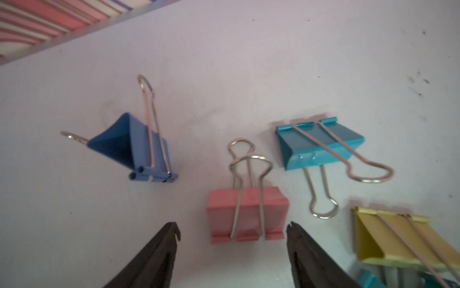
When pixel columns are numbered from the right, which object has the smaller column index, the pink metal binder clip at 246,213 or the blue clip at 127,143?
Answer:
the pink metal binder clip
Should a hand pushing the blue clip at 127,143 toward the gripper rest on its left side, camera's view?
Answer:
yes
